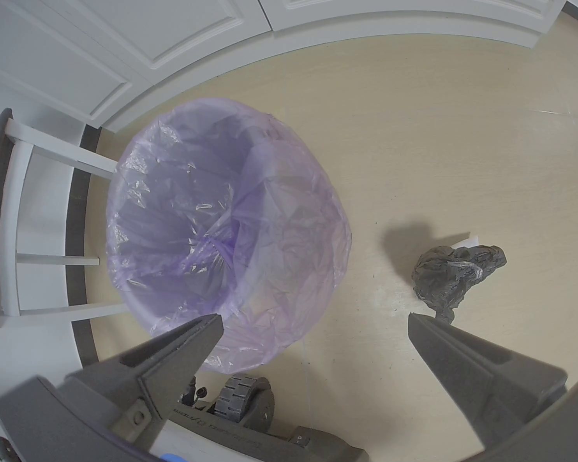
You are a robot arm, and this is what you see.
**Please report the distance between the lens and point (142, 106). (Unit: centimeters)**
56.9

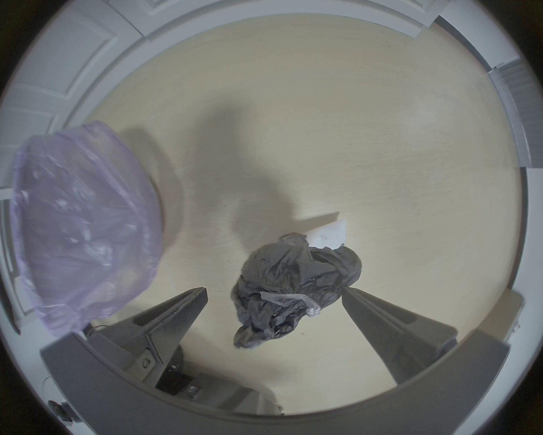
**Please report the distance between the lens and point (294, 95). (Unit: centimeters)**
20.4

